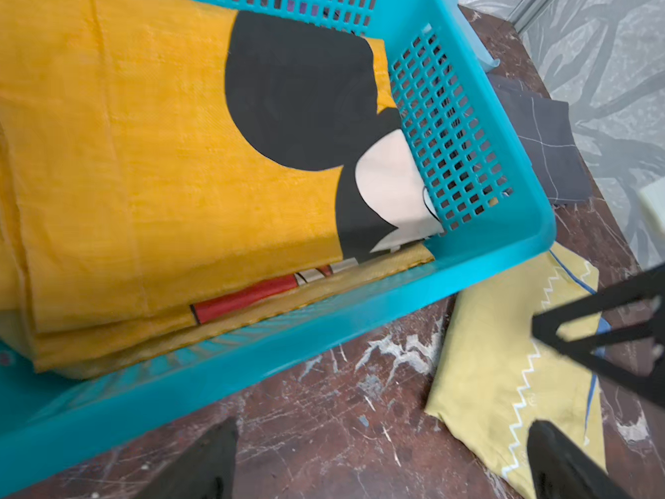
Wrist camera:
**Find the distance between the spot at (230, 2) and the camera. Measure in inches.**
10.0 inches

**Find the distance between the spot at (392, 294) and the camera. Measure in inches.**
6.2 inches

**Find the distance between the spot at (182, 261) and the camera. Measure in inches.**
8.4 inches

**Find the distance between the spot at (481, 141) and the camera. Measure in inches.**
10.5 inches

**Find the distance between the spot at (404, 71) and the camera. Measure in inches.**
12.4 inches

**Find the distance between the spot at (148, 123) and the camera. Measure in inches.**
8.9 inches

